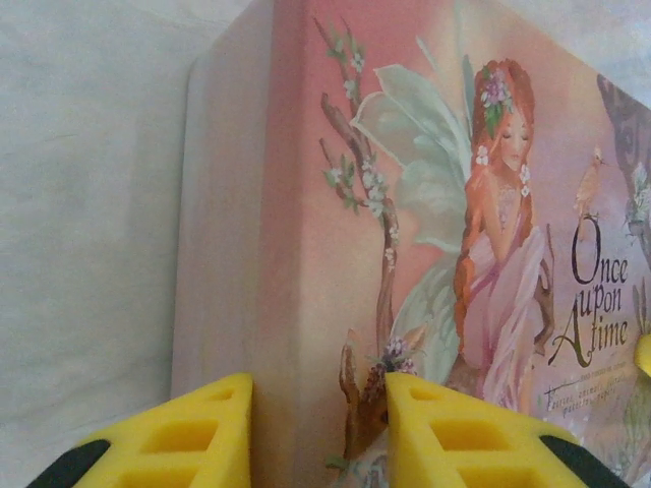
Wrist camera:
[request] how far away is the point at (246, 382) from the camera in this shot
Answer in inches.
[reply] 3.3 inches, roughly.
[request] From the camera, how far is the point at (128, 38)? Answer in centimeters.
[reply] Somewhere near 13.4 centimeters.
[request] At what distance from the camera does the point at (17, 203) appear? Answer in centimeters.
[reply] Estimated at 12.3 centimeters.
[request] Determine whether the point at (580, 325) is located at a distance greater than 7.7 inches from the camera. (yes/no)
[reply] no
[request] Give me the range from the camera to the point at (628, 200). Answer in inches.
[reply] That's 6.6 inches.
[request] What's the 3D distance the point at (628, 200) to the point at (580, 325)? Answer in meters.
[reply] It's about 0.064 meters.
